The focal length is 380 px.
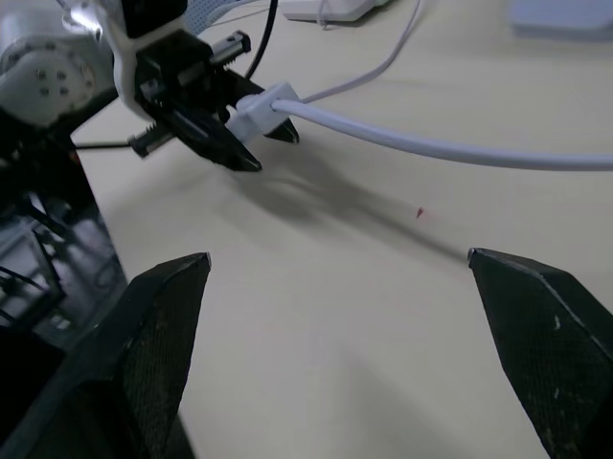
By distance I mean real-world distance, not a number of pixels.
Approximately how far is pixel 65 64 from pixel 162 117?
3.28 inches

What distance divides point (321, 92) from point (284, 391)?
0.819ft

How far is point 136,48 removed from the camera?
0.216 metres

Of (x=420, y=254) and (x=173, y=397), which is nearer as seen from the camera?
(x=173, y=397)

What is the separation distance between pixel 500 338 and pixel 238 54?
0.219 metres

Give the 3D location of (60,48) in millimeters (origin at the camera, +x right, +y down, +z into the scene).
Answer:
(-154, -116, 239)

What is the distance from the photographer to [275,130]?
9.93 inches

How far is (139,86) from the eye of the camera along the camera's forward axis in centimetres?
22.6

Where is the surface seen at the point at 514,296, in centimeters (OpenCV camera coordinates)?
(4.5, 1.4, 8.0)

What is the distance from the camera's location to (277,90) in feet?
0.634

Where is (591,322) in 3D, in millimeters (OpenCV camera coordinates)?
(47, 15, 61)

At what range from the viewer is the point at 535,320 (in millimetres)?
72

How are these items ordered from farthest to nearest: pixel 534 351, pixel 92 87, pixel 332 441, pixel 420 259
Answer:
1. pixel 92 87
2. pixel 420 259
3. pixel 332 441
4. pixel 534 351

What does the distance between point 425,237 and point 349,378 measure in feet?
0.267

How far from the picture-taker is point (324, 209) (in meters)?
0.241

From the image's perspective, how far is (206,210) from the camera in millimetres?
294

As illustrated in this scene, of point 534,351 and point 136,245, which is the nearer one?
point 534,351

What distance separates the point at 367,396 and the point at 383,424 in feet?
0.043

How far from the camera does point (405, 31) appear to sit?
349 mm

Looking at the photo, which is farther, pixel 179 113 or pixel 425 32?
pixel 425 32

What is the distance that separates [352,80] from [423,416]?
27.6 cm

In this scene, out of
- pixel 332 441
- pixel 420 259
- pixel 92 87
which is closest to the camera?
pixel 332 441

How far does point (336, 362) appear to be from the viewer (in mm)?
170
